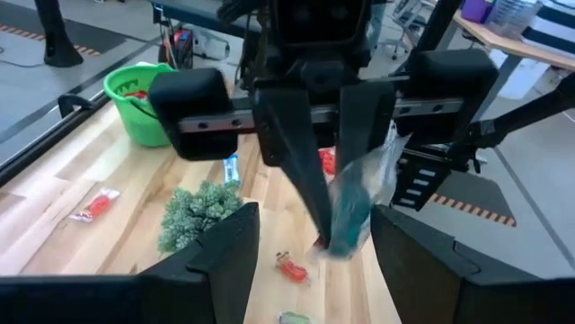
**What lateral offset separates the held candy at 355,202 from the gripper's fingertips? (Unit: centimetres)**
It's 1.7 centimetres to the right.

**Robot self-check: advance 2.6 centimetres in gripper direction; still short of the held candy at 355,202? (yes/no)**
No.

